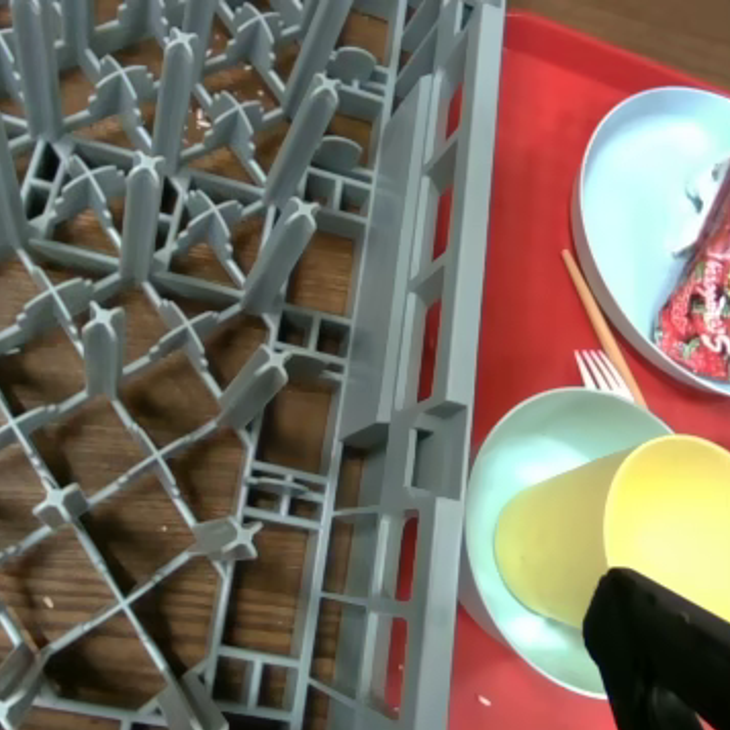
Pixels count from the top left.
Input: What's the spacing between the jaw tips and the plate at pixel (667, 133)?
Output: 405 mm
